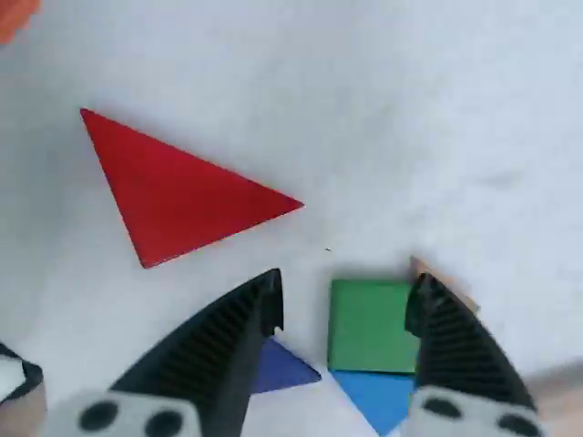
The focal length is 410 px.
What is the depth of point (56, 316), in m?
0.164
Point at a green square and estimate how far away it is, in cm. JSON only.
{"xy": [366, 322], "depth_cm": 17.3}
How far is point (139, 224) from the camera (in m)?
0.165
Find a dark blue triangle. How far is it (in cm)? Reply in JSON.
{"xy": [284, 369], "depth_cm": 17.4}
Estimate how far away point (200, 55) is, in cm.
16.4
